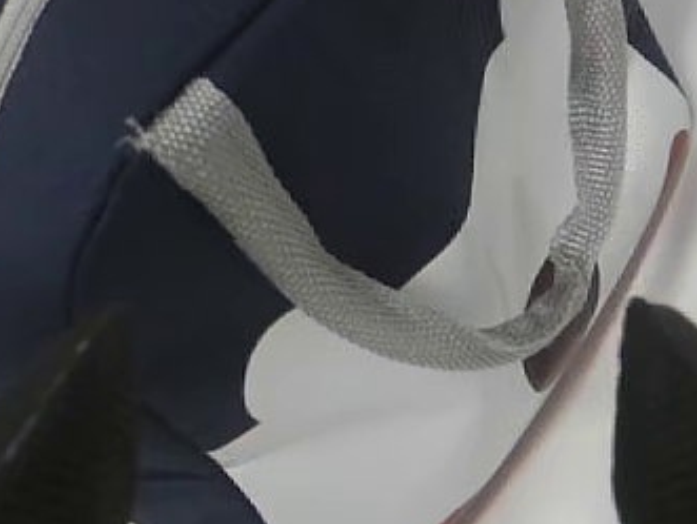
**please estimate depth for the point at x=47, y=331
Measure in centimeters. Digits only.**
22.2

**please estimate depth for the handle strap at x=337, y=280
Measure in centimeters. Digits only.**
24.2

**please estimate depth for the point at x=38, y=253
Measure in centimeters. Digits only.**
21.5

